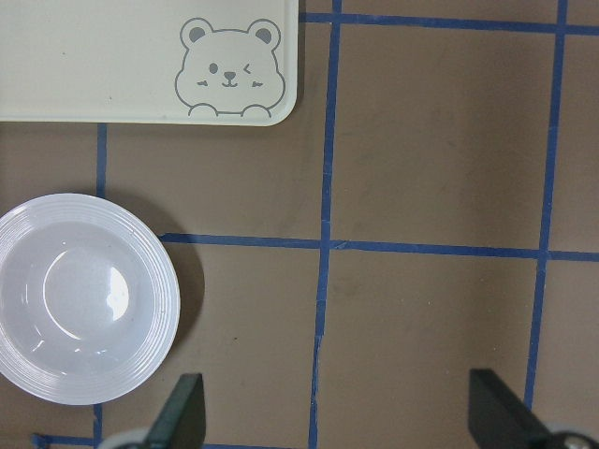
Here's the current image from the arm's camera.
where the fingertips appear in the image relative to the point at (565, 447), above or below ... above
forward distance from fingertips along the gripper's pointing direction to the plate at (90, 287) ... 31 centimeters
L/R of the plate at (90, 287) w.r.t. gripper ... left
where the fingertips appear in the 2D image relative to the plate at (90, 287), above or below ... below
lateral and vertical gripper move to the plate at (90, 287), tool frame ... left by 25 centimeters, down by 4 centimeters
